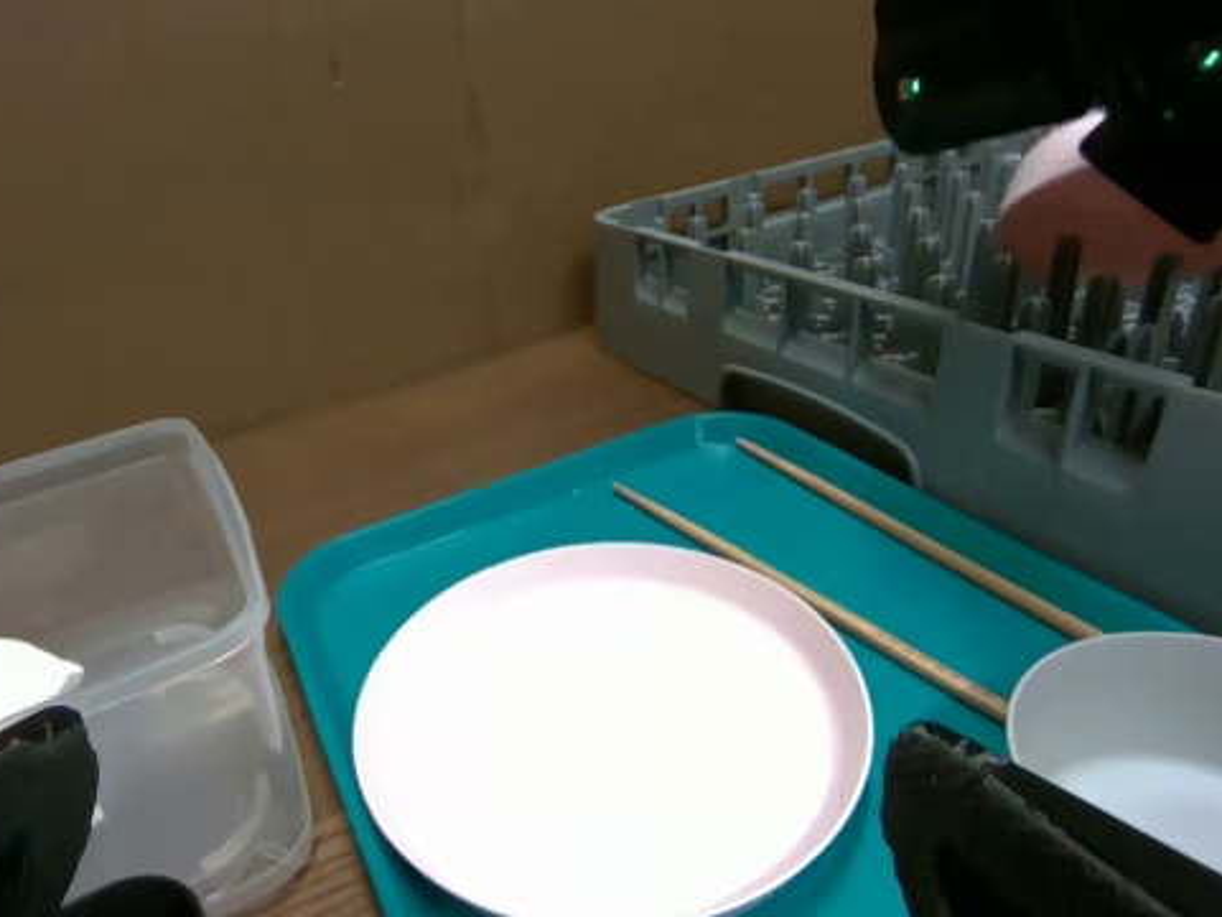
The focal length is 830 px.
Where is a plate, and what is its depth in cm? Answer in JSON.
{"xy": [612, 739], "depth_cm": 30.8}
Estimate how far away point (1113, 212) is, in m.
0.360
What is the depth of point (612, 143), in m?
0.650
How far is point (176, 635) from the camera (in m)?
0.394
